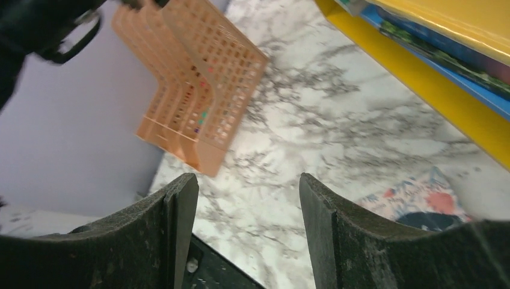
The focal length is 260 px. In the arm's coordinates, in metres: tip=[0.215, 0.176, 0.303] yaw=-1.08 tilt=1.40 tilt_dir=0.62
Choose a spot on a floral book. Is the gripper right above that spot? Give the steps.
Floral book: at (418, 204)
Going straight down, the gripper lands at: (385, 238)
Error right in the image ≈ 0.054 m
Error up in the image ≈ 0.033 m
Image right, in the arm's axes = (cos(yaw), sin(yaw)) = (cos(-1.08), sin(-1.08)) = (0.471, -0.882)
Image up, in the arm's axes = (-sin(yaw), cos(yaw)) = (0.882, 0.471)
Move = error right * image right + error up * image up = 0.054 * (0.471, -0.882) + 0.033 * (0.882, 0.471) = (0.055, -0.032) m
Target = tip + move = (0.215, 0.176) + (0.055, -0.032) = (0.270, 0.144) m
Distance to move = sqrt(0.055^2 + (-0.032)^2) = 0.064 m
Lined up (within 0.02 m)? 0.064 >= 0.02, so no
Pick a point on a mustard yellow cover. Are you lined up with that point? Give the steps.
Mustard yellow cover: at (471, 21)
Going straight down, the gripper lands at: (385, 238)
Error right in the image ≈ 0.140 m
Error up in the image ≈ 0.118 m
Image right, in the arm's axes = (cos(yaw), sin(yaw)) = (cos(-1.08), sin(-1.08)) = (0.471, -0.882)
Image up, in the arm's axes = (-sin(yaw), cos(yaw)) = (0.882, 0.471)
Move = error right * image right + error up * image up = 0.140 * (0.471, -0.882) + 0.118 * (0.882, 0.471) = (0.170, -0.068) m
Target = tip + move = (0.215, 0.176) + (0.170, -0.068) = (0.385, 0.108) m
Distance to move = sqrt(0.170^2 + (-0.068)^2) = 0.183 m
Lined up (within 0.02 m)? 0.183 >= 0.02, so no
